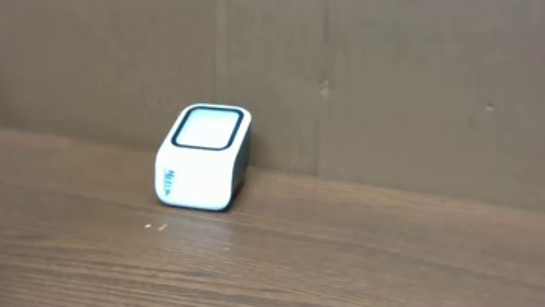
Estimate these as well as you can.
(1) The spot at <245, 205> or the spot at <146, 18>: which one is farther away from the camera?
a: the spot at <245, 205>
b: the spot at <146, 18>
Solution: b
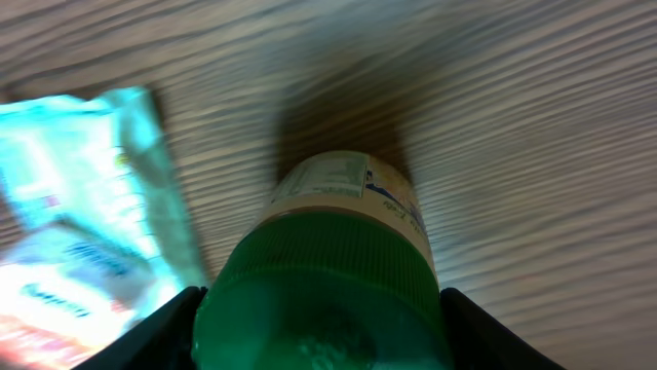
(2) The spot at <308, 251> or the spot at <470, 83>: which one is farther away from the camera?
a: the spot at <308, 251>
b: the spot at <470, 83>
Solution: b
